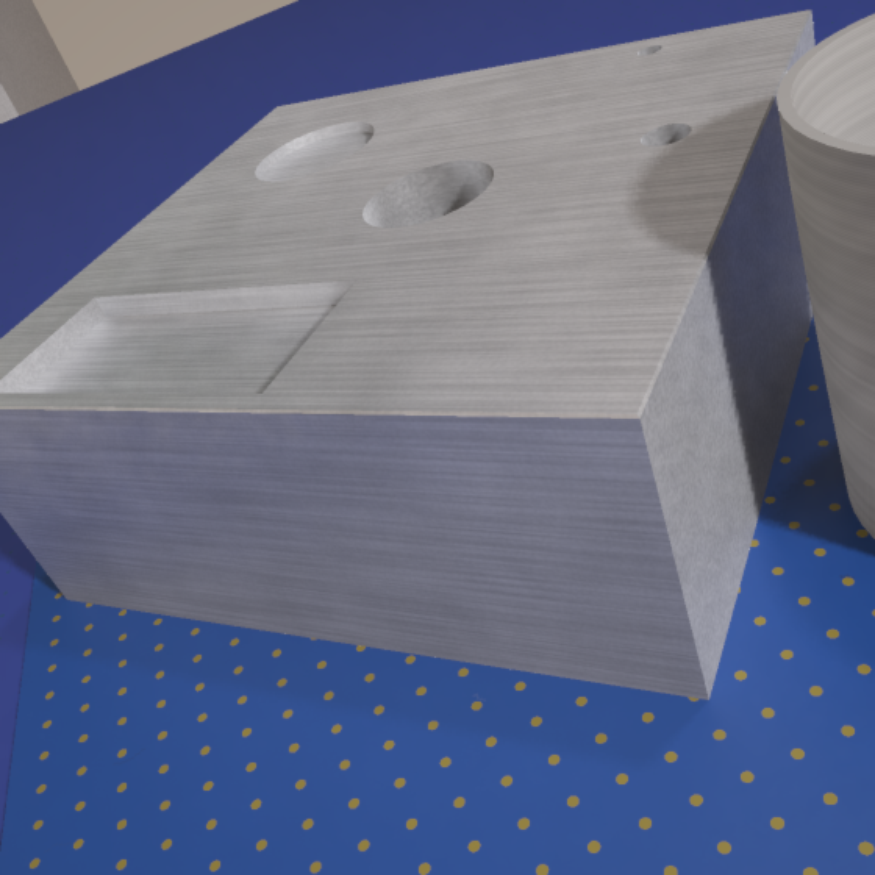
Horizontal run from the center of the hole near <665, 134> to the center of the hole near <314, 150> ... 11 cm
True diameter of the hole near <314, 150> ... 4 cm
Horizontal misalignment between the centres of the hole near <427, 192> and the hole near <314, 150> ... 7 cm
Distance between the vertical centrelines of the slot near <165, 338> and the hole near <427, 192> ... 7 cm
